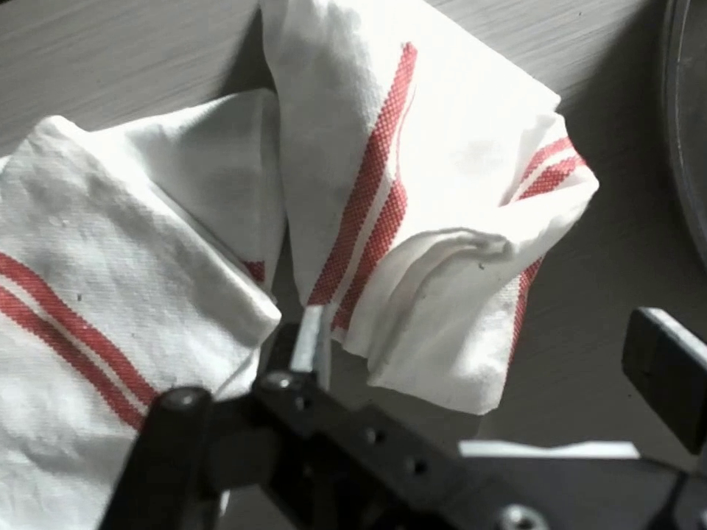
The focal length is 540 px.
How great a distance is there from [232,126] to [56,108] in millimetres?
96

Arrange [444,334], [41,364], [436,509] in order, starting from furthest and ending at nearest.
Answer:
[41,364]
[444,334]
[436,509]

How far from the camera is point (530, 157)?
23.6 cm

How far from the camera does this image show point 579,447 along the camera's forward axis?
0.955ft

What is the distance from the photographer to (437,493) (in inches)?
3.05

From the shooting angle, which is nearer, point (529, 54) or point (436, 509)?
point (436, 509)

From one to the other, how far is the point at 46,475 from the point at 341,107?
0.762ft

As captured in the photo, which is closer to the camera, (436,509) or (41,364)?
(436,509)

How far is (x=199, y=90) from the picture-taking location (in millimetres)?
275

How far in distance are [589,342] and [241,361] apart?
18.0cm

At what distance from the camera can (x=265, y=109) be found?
25.7cm

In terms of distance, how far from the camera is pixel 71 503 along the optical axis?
0.911ft

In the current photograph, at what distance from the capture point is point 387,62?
0.675 ft

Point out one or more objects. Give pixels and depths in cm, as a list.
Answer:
- crumpled white cloth (410, 213): 22.2 cm

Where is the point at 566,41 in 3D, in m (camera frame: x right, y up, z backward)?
(0.104, 0.109, -0.260)

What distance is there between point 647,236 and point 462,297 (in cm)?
12.1

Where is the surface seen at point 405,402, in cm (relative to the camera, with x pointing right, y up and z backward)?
(2.8, -7.3, -28.8)

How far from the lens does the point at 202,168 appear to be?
0.855 feet
